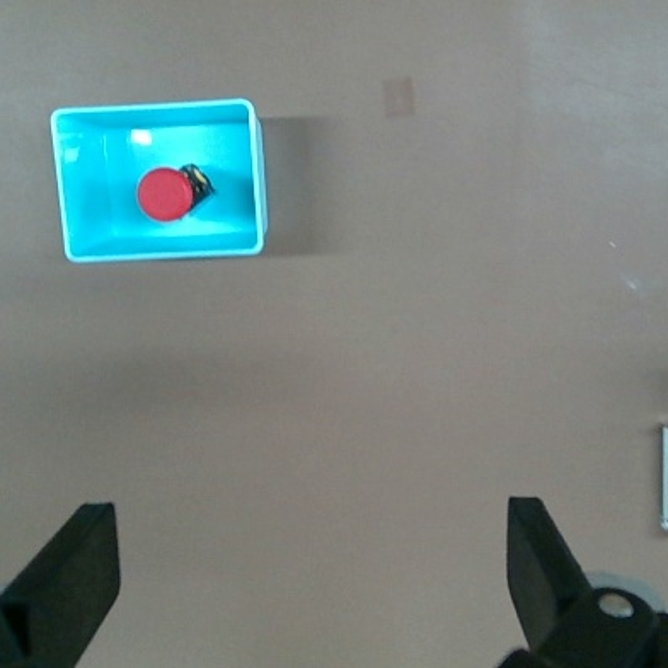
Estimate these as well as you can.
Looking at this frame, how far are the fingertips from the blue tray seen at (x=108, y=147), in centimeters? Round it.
about 44 cm
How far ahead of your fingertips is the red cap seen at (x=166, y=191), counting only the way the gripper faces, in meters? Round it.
about 0.30 m
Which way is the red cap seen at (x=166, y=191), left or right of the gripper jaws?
left
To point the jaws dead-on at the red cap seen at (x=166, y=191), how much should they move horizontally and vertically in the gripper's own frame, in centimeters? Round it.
12 cm to the left and 9 cm up
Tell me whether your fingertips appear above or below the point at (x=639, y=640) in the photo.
above
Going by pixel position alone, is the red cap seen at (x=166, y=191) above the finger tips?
yes
